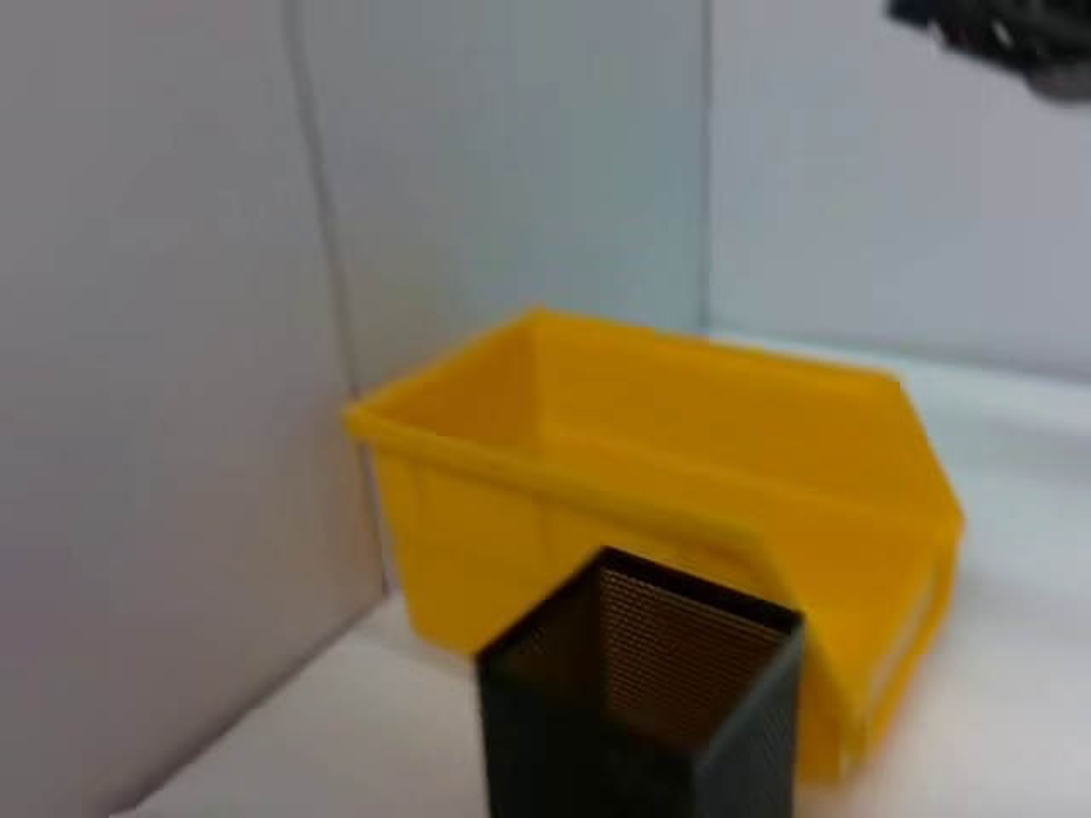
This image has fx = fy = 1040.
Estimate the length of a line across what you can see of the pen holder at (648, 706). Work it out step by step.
Actual size ≈ 9.3 cm
Opposite edges: (479, 683), (798, 683)
Size in the image = 798 - 479 = 319 px
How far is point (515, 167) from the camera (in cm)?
53.9
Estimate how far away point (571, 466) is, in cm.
52.4
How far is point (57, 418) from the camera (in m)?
0.34
